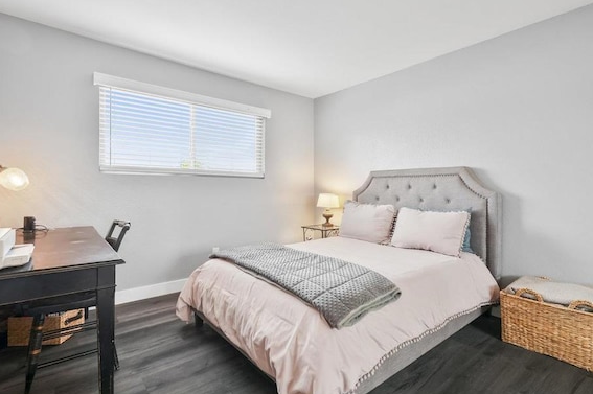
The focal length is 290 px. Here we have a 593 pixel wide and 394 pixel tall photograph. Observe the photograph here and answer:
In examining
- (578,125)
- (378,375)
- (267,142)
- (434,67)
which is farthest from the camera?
(267,142)

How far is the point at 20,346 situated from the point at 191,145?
7.22ft

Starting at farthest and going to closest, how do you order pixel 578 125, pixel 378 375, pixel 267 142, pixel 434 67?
pixel 267 142 → pixel 434 67 → pixel 578 125 → pixel 378 375

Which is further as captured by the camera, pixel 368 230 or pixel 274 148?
pixel 274 148

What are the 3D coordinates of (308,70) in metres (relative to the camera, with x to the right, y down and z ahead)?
(0.13, -1.46, 3.36)

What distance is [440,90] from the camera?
3.03 m

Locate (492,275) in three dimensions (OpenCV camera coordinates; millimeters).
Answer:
(1706, 684, 2578)

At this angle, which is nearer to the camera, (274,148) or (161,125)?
(161,125)

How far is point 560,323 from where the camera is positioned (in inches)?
77.7

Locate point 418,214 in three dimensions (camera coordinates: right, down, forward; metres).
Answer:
(1.17, 0.17, 2.80)

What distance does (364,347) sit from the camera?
1.43 metres

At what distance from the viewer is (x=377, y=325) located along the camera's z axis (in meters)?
1.52

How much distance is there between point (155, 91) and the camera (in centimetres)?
297

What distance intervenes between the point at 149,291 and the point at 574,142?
397cm

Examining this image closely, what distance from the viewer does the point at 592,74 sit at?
2188 millimetres

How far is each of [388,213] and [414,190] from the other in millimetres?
402

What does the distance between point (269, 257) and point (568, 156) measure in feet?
8.00

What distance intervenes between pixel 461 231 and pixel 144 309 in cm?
294

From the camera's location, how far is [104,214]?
9.01 ft

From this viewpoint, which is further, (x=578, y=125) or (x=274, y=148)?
(x=274, y=148)

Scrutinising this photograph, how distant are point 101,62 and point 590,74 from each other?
4.05 meters

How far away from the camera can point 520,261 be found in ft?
8.35

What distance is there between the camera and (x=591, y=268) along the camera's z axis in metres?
2.20
